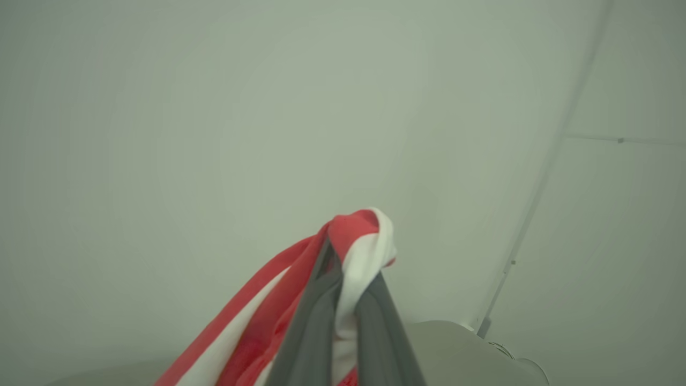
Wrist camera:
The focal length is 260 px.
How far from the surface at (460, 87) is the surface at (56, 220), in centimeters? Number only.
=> 85.3
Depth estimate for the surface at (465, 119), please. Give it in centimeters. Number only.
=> 69.0
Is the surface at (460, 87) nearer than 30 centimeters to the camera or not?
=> nope
